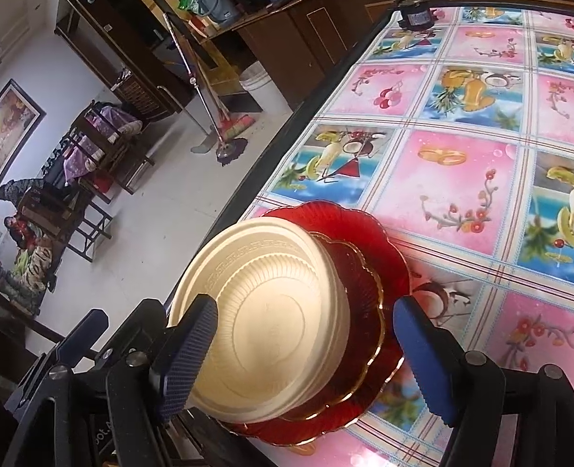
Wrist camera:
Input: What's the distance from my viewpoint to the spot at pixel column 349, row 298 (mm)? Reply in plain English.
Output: In this image, the depth of the spot at pixel column 349, row 298 is roughly 220mm.
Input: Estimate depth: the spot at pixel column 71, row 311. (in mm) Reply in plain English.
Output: Seen from the camera, the spot at pixel column 71, row 311 lies at a depth of 2284mm.
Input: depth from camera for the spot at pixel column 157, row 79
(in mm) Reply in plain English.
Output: The picture puts the spot at pixel column 157, row 79 at a depth of 3072mm.
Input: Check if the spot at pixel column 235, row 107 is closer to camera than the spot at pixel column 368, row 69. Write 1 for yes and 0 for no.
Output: 0
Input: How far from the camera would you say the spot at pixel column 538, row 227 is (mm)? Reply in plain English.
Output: The spot at pixel column 538, row 227 lies at roughly 179mm from the camera.
